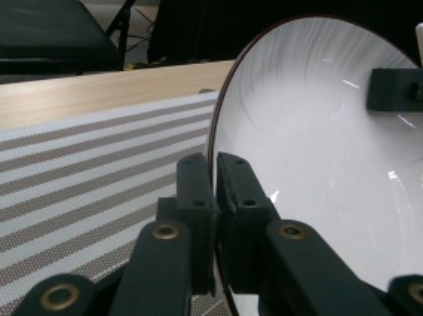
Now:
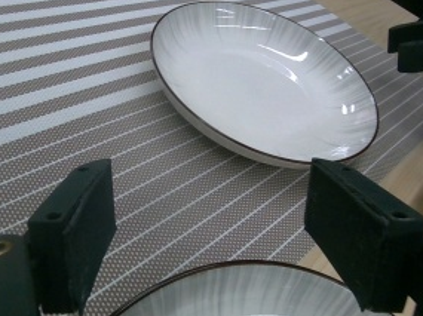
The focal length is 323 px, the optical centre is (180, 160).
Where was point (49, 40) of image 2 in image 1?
[11, 190]
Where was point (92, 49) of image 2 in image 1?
[54, 198]
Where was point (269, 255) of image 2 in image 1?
out of view
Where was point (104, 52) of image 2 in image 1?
[66, 201]
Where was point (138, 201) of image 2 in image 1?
out of view
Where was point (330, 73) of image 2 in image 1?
hidden
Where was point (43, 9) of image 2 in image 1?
[10, 149]
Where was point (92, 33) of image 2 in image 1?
[57, 177]
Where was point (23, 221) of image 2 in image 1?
out of view
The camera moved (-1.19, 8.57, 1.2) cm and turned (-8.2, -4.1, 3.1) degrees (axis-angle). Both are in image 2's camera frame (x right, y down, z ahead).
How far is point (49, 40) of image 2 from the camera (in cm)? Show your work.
Match in image 1: (11, 190)
Lens distortion: small
With the camera's turn undone = (11, 190) rotated by (8.2, 4.1, -3.1) degrees = (41, 152)
Parallax in y = 152 - 40 = 112 px
Pixels from centre = 152 - 160 = -8 px
Depth = (focal length × move down - pixels from centre × move ahead) / parallax = (323 × 8.57 - (-8) × 1.2) / 112 = (2768.11 - (-9.6)) / 112 = 2777.71 / 112 = 24.8 cm
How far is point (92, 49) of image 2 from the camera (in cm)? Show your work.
Match in image 1: (54, 198)
Lens distortion: small
With the camera's turn undone = (54, 198) rotated by (8.2, 4.1, -3.1) degrees = (82, 157)
Parallax in y = 157 - 49 = 108 px
Pixels from centre = 157 - 160 = -3 px
Depth = (focal length × move down - pixels from centre × move ahead) / parallax = (323 × 8.57 - (-3) × 1.2) / 108 = (2768.11 - (-3.6)) / 108 = 2771.71 / 108 = 25.7 cm
